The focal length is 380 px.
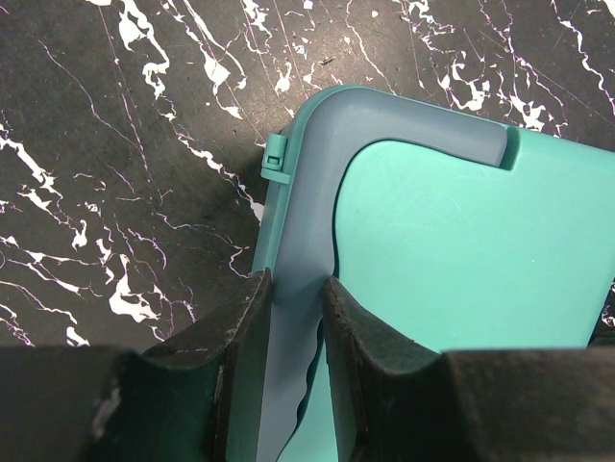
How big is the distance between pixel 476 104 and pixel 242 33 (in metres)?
0.19

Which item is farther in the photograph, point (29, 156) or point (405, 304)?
point (29, 156)

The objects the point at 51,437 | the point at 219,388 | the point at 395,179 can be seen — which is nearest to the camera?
the point at 51,437

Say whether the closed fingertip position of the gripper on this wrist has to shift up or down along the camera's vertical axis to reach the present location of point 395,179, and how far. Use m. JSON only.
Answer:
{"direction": "up", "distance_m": 0.039}

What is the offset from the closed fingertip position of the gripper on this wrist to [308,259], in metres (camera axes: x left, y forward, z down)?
(-0.005, -0.008, -0.009)

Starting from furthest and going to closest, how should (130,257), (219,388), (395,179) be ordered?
(130,257), (395,179), (219,388)

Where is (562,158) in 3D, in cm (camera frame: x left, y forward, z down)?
(-10.5, 14.9, -3.0)

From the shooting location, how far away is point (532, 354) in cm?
3.4

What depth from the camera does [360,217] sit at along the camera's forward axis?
141mm

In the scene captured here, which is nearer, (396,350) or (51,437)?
(51,437)

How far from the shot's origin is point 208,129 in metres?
0.27

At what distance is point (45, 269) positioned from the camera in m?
0.28

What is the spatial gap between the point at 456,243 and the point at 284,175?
74 millimetres

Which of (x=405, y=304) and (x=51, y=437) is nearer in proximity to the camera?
(x=51, y=437)

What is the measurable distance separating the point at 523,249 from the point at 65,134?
0.952ft

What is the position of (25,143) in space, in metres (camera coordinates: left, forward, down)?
(0.193, 0.261, -0.063)

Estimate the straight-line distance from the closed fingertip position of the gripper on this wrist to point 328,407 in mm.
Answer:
58

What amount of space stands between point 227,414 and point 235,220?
23.2cm

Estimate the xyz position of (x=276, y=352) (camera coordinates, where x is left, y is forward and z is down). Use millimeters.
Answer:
(10, 149, 47)

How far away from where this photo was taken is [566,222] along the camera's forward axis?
6.16 inches

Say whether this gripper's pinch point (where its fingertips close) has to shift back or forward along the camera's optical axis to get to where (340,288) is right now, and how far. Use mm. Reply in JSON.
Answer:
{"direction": "back", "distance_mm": 23}

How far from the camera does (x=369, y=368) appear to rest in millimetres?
62

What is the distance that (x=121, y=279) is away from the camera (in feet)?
0.95

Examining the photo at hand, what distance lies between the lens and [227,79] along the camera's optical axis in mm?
268

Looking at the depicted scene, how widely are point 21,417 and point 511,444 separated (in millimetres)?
39

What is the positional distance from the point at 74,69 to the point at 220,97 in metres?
0.10

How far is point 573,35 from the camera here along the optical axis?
0.29 meters
